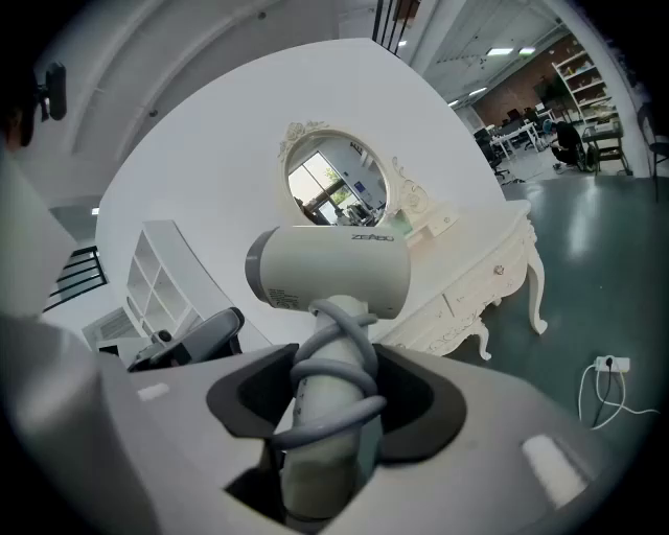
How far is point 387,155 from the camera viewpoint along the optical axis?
0.637 metres

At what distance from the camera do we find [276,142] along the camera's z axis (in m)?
0.624

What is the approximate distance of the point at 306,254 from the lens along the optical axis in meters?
0.108

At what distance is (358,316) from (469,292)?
1.644ft

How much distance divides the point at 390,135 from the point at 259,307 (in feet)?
3.990

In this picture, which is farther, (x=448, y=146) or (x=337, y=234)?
(x=448, y=146)

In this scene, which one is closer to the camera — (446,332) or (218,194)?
(446,332)

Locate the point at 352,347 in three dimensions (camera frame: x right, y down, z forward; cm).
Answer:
(1.1, 5.0, 9.0)

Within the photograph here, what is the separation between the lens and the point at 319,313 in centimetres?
10.0

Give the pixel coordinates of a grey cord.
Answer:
(336, 366)

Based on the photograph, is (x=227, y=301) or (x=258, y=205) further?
(x=227, y=301)

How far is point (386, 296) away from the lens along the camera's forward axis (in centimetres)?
10.5

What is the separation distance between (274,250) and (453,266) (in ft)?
2.610

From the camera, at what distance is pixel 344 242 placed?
108 millimetres

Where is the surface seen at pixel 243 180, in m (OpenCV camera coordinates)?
(-0.481, -0.453, 0.696)

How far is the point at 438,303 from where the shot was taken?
0.412 m

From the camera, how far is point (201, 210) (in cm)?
76.4

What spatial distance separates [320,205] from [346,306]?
731 mm
